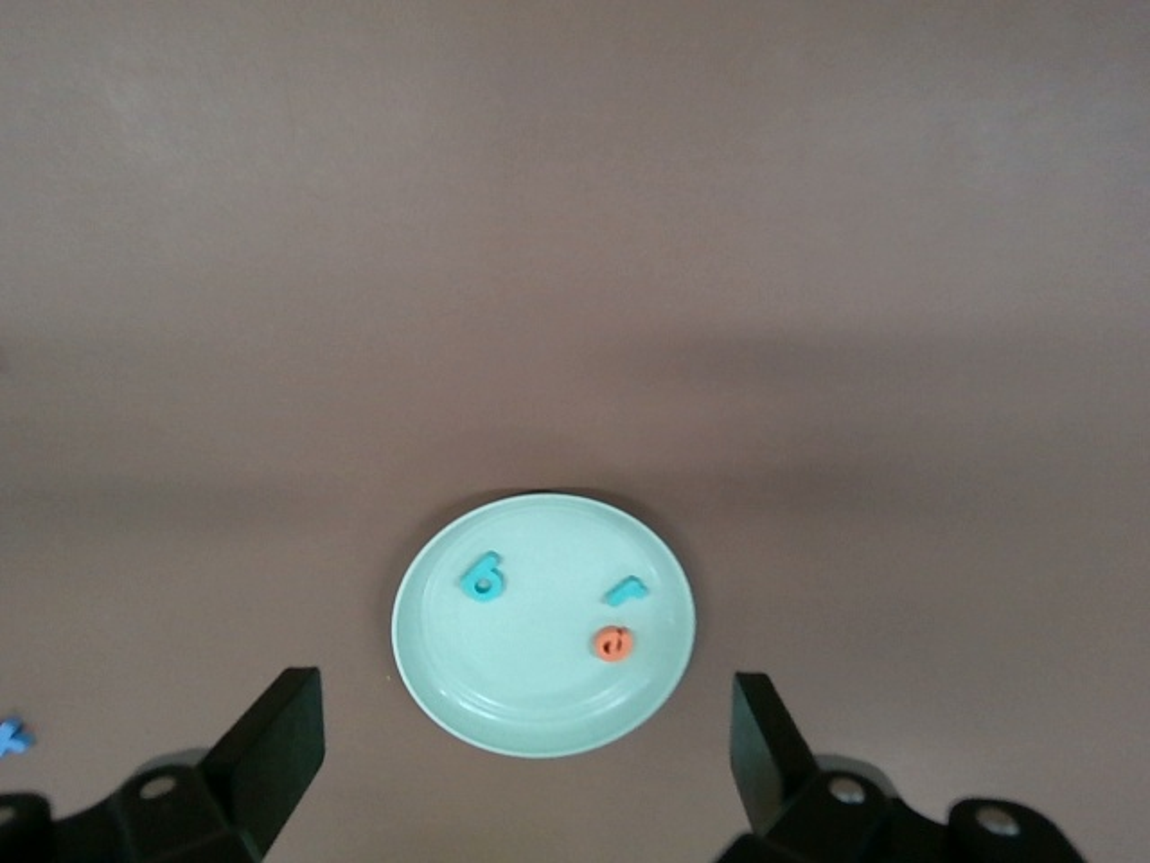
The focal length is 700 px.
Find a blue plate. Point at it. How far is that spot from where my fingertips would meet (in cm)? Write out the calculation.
Where the fingertips would meet: pixel (533, 687), depth: about 16.4 cm
Blue plate: pixel (505, 601), depth: about 47.0 cm
Forward = object depth - fingertip depth = 47.0 - 16.4 = 30.6 cm
Right of the fingertips: about -3.9 cm
Down from the fingertips: about 5.3 cm
Distance = sqrt(forward^2 + right^2 + down^2) = sqrt(30.6^2 + (-3.9)^2 + 5.3^2) = 31.3 cm
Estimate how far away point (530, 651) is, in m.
0.48
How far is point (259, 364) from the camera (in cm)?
41.9
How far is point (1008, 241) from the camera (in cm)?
42.7
